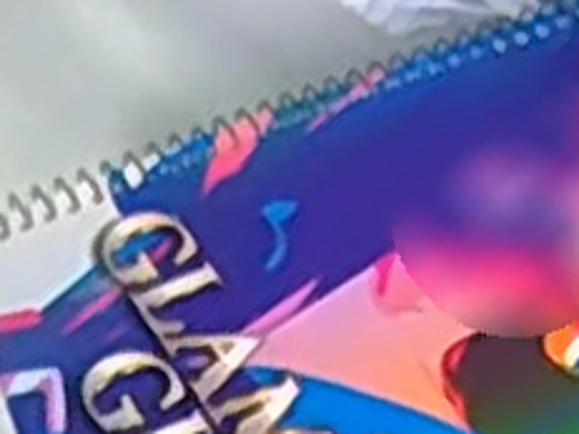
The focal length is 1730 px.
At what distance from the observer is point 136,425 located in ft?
1.321

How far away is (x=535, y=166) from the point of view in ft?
1.430

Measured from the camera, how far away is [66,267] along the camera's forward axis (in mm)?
438

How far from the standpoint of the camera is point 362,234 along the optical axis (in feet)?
1.411

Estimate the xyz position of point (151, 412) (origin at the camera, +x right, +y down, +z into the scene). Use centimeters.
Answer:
(-3.2, 4.5, 40.5)

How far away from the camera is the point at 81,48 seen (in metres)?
0.618

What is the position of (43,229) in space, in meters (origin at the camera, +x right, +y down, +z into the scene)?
(-0.062, 0.003, 0.447)

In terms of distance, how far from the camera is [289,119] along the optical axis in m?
0.458

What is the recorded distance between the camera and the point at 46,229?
44.7 cm

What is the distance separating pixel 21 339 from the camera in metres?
0.424

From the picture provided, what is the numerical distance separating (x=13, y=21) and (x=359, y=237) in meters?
0.250

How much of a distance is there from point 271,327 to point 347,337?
19 millimetres

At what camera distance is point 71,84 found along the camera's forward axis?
0.608m

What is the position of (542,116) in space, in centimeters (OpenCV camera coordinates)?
(6.5, -2.6, 44.6)
